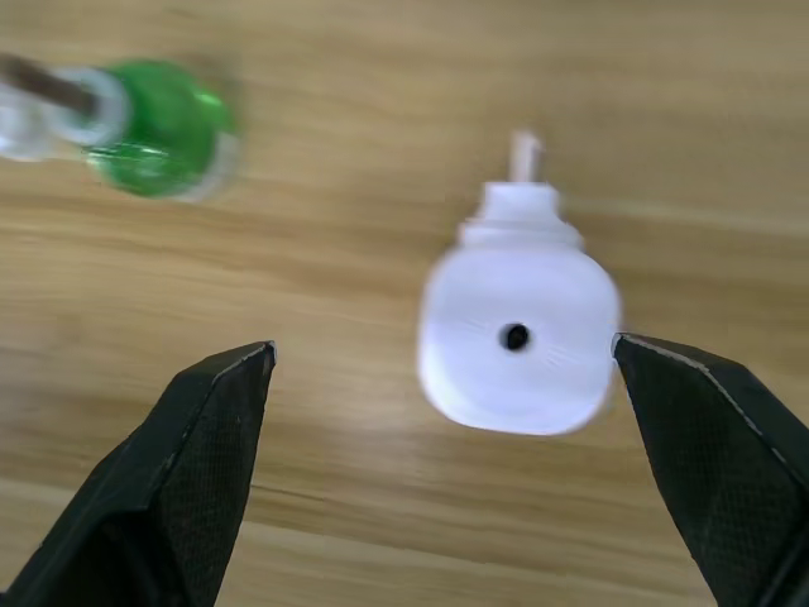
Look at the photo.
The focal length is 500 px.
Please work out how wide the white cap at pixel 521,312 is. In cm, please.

I'd estimate 4.8 centimetres.

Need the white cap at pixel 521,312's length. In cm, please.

I'd put the white cap at pixel 521,312 at 6.9 centimetres.

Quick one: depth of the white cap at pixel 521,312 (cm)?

Depth: 12.5 centimetres.

